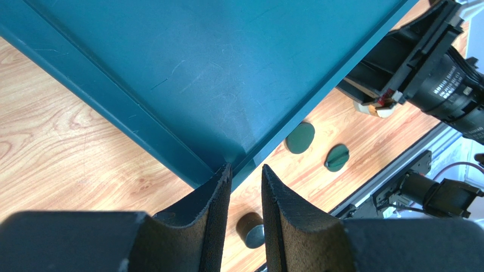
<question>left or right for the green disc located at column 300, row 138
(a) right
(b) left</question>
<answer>(a) right</answer>
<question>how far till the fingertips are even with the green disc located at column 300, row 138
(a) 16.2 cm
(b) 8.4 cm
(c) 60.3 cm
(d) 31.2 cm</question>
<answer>(a) 16.2 cm</answer>
